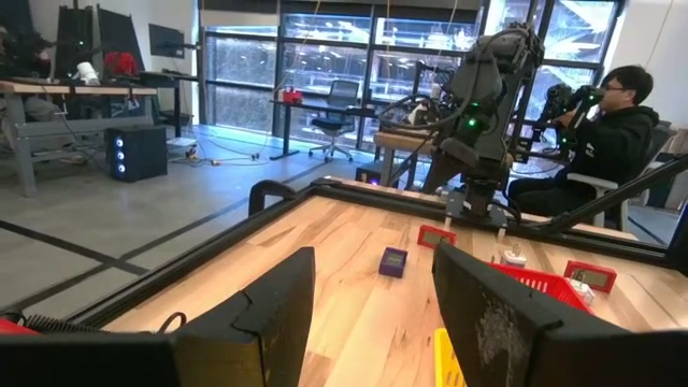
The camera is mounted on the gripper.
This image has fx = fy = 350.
**Estimate the distance from the camera to point x=662, y=66.
A: 6.93m B: 3.17m C: 15.16m D: 33.15m**
B: 3.17m

**Give me the direct distance from point x=319, y=227 to point x=73, y=18.
A: 3.27m B: 2.22m**
A: 3.27m

**Give an estimate of the distance between point x=163, y=159 and point x=662, y=66.
A: 0.62m B: 2.42m C: 1.22m D: 4.81m**
D: 4.81m

**camera to point x=163, y=159 distance pls
A: 2.37m B: 1.63m C: 3.45m**
C: 3.45m

**In terms of distance from the camera, does point x=377, y=272 exceed point x=385, y=219?
A: Yes B: No**
B: No

**Hey, which is nearer the camera, point x=191, y=33 or point x=73, y=18?
A: point x=191, y=33 B: point x=73, y=18**
B: point x=73, y=18

**How far back from the lens is point x=319, y=227?
A: 0.64m B: 1.34m C: 0.31m**
A: 0.64m

**distance point x=191, y=33 and point x=385, y=219
A: 1.81m B: 2.93m C: 4.73m**
C: 4.73m

